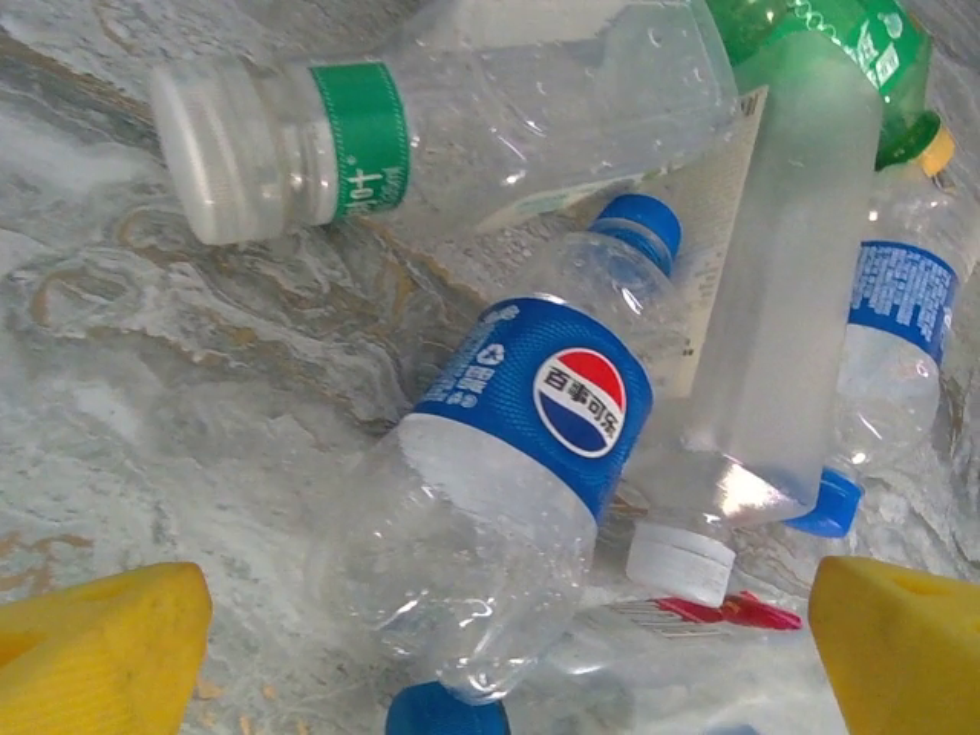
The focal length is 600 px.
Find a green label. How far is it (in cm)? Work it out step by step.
Pixel: (365, 114)
Edge pixels: (353, 64), (378, 210)
Size in pixels = sqrt((378 - 353)^2 + (210 - 64)^2) = 148 px
True size ≈ 3.3 cm
Distance from the camera = focal length * true size / size in pixels = 600 * 3.3 / 148 = 13.4 cm
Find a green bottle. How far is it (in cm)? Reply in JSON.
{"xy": [882, 39], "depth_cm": 23.2}
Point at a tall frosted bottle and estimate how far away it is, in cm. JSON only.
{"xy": [743, 466], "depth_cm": 17.0}
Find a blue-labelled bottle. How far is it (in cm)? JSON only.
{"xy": [454, 552], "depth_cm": 12.3}
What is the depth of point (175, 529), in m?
0.149
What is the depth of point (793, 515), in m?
0.185
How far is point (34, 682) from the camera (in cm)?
6.1
